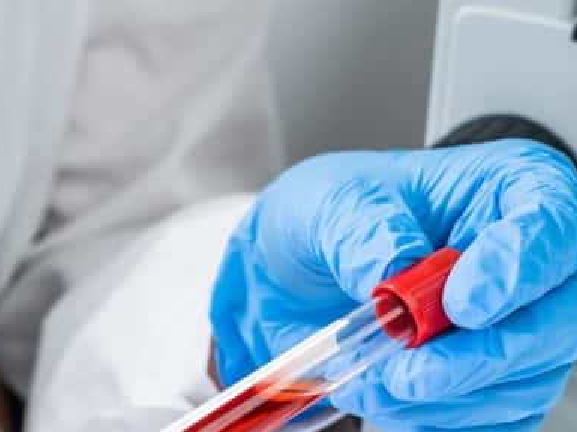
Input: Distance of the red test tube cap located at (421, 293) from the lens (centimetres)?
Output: 66.1 cm
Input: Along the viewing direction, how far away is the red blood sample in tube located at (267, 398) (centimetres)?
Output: 63.0 cm
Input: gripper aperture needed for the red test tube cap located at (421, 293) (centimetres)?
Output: 1.6 cm
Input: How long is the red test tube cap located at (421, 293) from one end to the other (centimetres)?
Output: 2.5 cm
